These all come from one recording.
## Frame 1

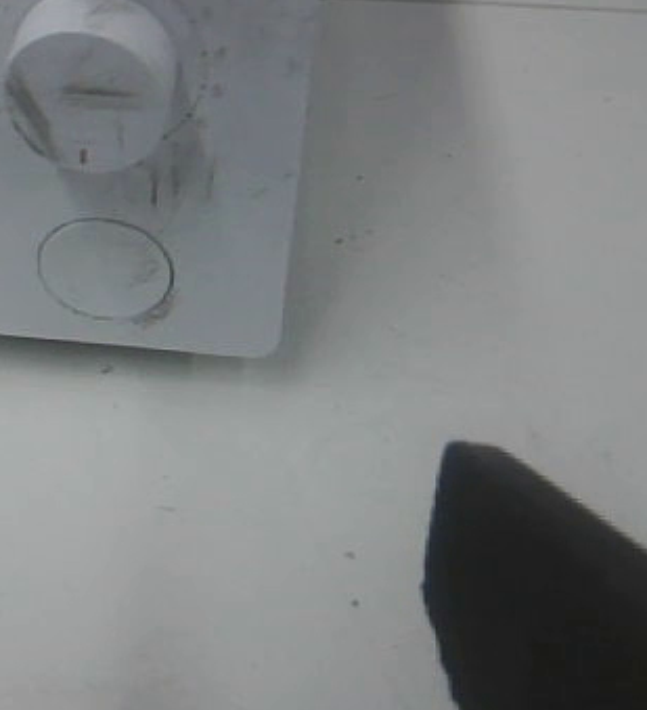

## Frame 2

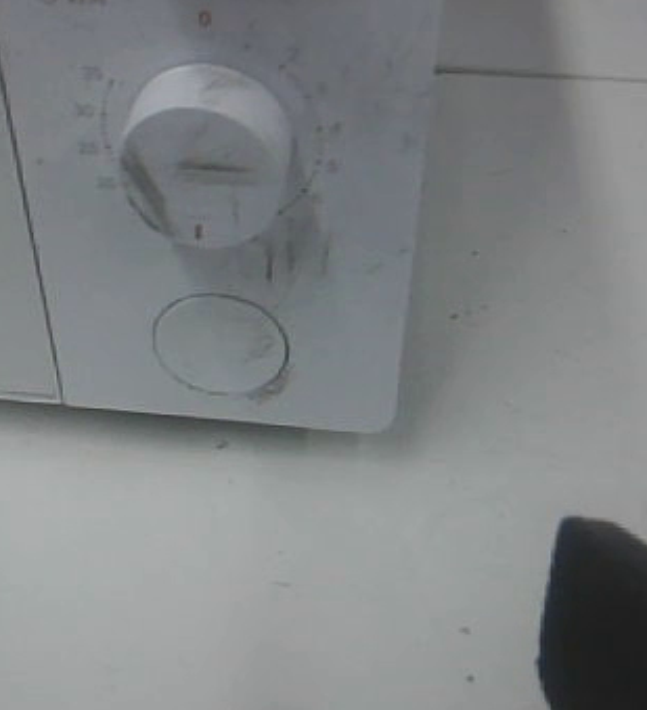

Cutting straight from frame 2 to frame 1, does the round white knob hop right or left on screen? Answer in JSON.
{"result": "left"}
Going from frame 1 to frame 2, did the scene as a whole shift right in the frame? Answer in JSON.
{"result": "yes"}
